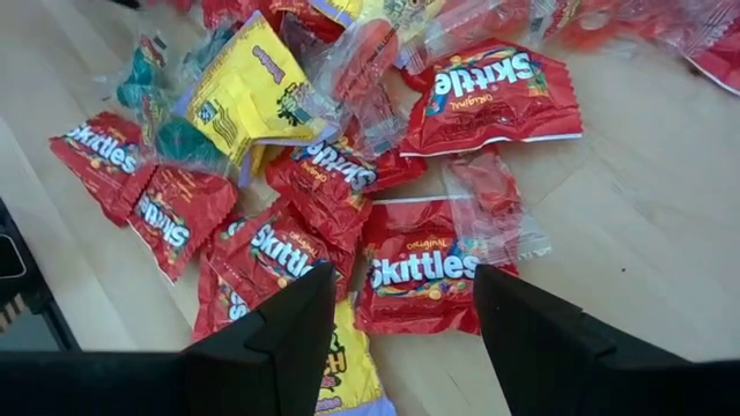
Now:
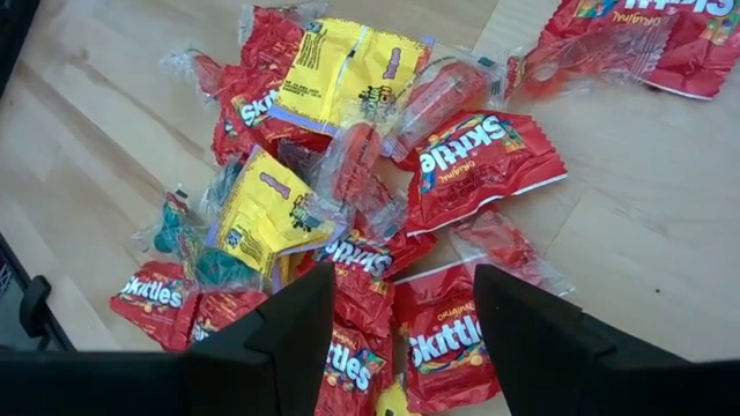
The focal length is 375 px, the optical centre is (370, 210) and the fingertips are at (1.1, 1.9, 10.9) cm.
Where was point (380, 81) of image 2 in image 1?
out of view
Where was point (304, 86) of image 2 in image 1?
out of view
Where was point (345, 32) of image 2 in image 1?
out of view
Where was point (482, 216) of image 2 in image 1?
[482, 156]
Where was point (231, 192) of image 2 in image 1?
[216, 59]
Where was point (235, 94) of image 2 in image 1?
out of view
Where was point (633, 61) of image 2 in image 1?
[692, 32]
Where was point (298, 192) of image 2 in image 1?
[293, 79]
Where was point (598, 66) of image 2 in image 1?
[655, 27]
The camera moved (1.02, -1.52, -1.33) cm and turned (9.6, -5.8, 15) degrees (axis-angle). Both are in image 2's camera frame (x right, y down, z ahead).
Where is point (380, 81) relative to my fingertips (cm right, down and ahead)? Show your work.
In image 1: out of view, so can't triangulate
Estimated depth ≈ 22.7 cm
Right of the camera = (x - centre x) × depth / focal length = (380 - 370) × 22.7 / 375 = 0.6 cm
Down from the camera = (y - centre y) × depth / focal length = (81 - 210) × 22.7 / 375 = -7.8 cm
From the fingertips = (right, down, depth) - fingertips = (0.6, -7.8, 22.7) - (1.1, 1.9, 10.9) = (-0.5, -9.7, 11.8) cm
Would the fingertips close on that exact spot? no
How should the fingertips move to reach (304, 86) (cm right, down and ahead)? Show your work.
In image 1: out of view, so can't triangulate
Estimated depth ≈ 23.7 cm
Right of the camera = (x - centre x) × depth / focal length = (304 - 370) × 23.7 / 375 = -4.2 cm
Down from the camera = (y - centre y) × depth / focal length = (86 - 210) × 23.7 / 375 = -7.8 cm
From the fingertips = (right, down, depth) - fingertips = (-4.2, -7.8, 23.7) - (1.1, 1.9, 10.9) = (-5.3, -9.7, 12.8) cm
Would the fingertips close on that exact spot? no
